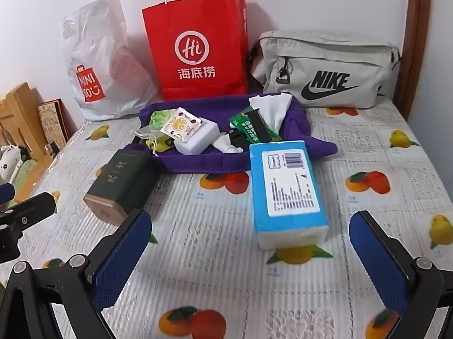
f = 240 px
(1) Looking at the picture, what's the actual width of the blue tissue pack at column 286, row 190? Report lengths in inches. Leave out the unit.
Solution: 3.4
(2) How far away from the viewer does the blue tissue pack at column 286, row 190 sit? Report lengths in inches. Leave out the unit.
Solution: 11.9
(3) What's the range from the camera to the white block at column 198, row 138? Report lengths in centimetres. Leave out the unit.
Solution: 43.6
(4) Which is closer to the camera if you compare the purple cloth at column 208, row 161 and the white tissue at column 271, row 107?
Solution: purple cloth
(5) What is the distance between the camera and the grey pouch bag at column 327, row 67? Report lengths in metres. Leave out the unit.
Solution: 0.505
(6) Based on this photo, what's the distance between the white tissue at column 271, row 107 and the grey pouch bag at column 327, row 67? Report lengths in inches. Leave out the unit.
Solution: 6.7
